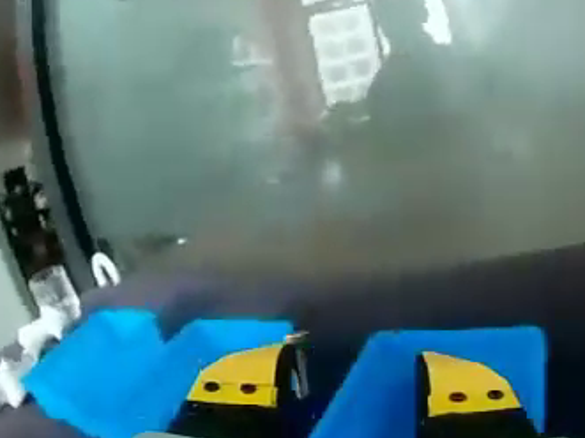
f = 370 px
[request] camera distance: the spot at 221,186 less than the spot at 223,345?
[reply] no
[request] How far into the scene is the spot at 552,294, counting from the camera?
[reply] 286mm
[request] Please determine how far apart the spot at 221,186 and the spot at 364,361 are.
[reply] 376mm
[request] Judging by depth only, is the spot at 364,361 nearer to the viewer than the spot at 140,242?
[reply] yes
[request] Taking 160mm as the threshold, is the spot at 520,248 beyond it from the camera?
[reply] yes
[request] how about the spot at 288,278, is it farther than 700mm from the camera
[reply] no
